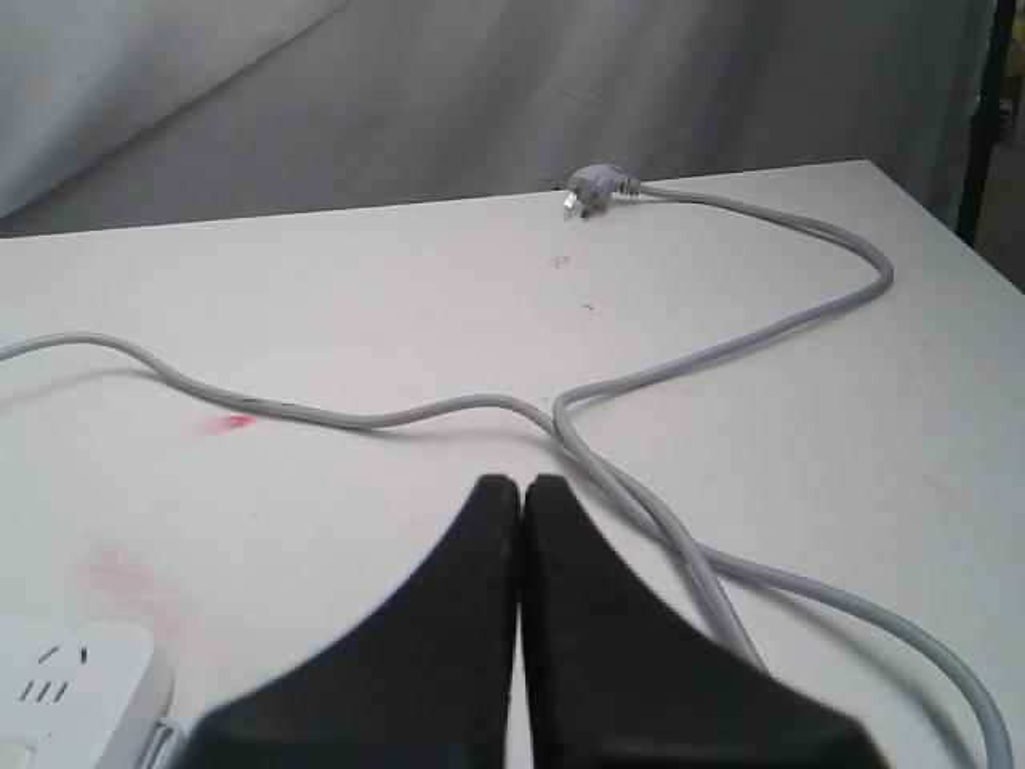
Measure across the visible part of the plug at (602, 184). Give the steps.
True size ~ 5.6 cm
Edge pixels: (564, 202), (627, 173)
Size in pixels = sqrt((627 - 564)**2 + (202 - 173)**2) = 69 px
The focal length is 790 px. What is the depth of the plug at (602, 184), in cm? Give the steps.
Depth = focal length * true size / size in pixels = 790 * 5.6 / 69 = 64.1 cm
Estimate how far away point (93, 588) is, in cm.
33.7
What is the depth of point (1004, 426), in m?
0.387
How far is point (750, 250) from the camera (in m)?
0.560
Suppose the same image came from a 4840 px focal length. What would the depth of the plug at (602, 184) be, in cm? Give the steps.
Depth = focal length * true size / size in pixels = 4840 * 5.6 / 69 = 392.8 cm
